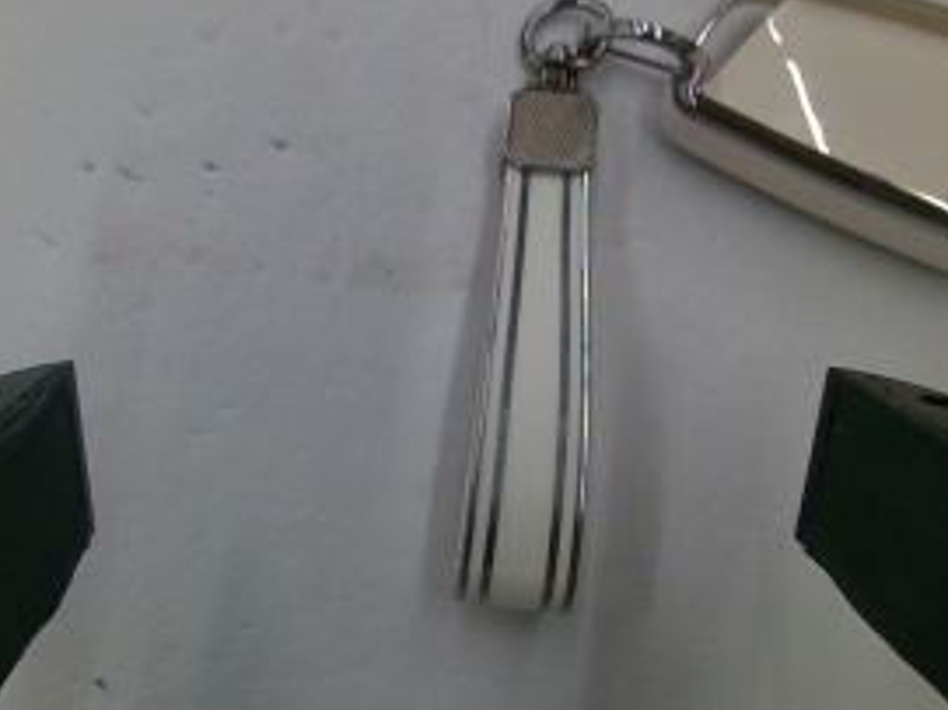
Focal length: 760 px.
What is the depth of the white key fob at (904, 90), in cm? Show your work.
Actual span ≈ 4.1 cm
Opposite edges: (857, 235), (933, 6)
Apparent span = √((933 - 857)² + (235 - 6)²) = 241 px
Depth = focal length × actual span / apparent span = 760 × 4.1 / 241 = 12.9 cm
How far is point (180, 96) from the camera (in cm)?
15.3
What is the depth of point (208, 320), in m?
0.144
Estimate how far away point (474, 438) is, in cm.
13.0
